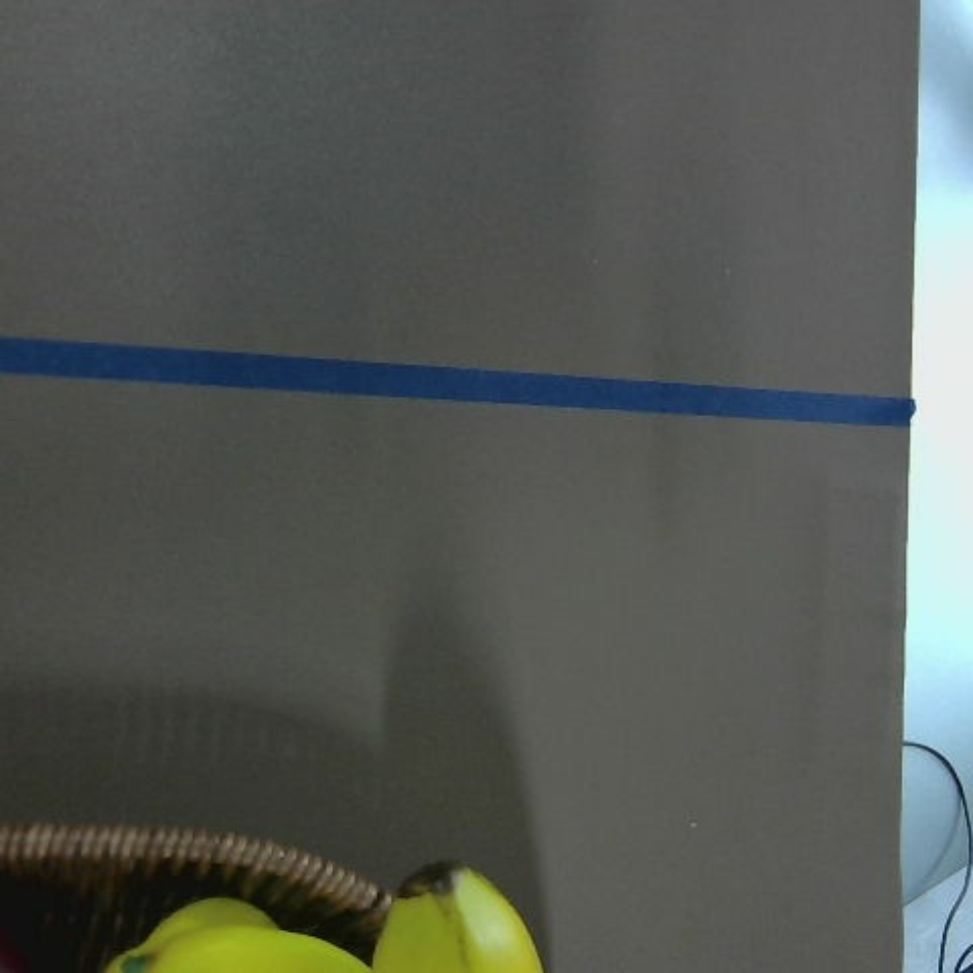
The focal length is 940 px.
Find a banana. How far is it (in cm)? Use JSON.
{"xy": [453, 923], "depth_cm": 19.5}
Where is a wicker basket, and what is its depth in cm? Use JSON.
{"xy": [98, 886], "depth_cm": 23.9}
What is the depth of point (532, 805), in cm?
29.3
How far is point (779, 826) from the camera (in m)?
0.31
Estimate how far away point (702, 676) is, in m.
0.31
